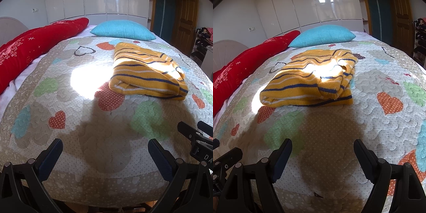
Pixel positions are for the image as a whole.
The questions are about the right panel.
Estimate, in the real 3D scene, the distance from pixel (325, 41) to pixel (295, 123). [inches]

Approx. 22.8 in.

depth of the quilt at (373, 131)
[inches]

Approx. 5.4 in.

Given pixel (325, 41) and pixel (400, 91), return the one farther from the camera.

Pixel (325, 41).

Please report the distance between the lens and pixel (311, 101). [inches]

Approx. 7.3 in.

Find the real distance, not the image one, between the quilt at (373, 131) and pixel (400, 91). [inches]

Approx. 5.1 in.

